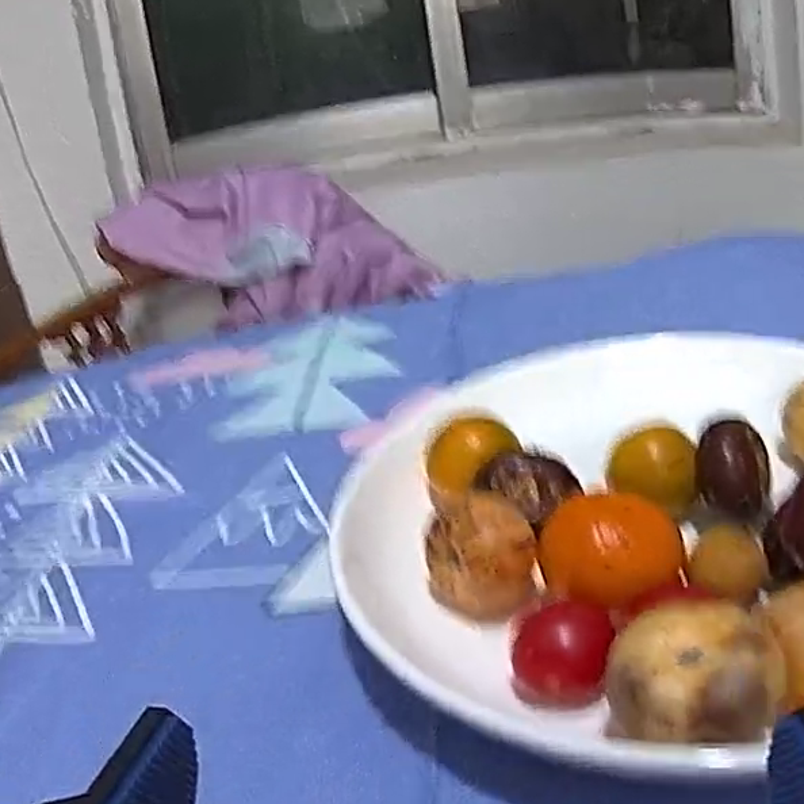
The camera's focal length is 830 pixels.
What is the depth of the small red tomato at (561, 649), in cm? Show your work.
True size: about 3.0 cm
Endpoints: (550, 705), (571, 600)
Size in pixels = sqrt((571 - 550)^2 + (705 - 600)^2) = 107 px
Depth = focal length * true size / size in pixels = 830 * 3.0 / 107 = 23.3 cm
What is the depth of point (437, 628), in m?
0.27
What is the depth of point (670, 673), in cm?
19.1
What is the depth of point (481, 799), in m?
0.23
